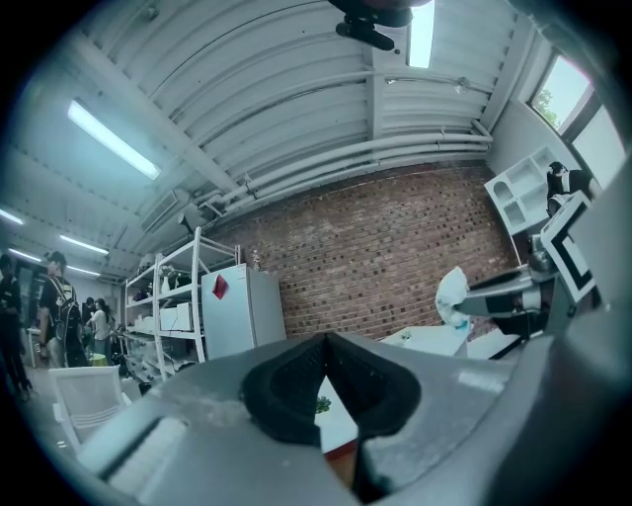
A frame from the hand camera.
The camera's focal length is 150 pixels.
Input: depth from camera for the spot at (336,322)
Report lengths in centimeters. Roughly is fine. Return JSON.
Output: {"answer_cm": 134}
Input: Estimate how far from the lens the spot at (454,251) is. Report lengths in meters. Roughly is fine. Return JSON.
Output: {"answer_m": 1.21}
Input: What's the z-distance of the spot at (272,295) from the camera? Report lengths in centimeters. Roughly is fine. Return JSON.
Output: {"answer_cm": 129}
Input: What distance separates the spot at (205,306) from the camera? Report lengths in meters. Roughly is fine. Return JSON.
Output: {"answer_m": 0.99}
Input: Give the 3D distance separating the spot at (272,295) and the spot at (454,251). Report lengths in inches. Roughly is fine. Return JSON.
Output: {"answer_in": 73}
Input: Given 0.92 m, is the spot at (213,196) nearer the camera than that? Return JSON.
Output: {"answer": false}
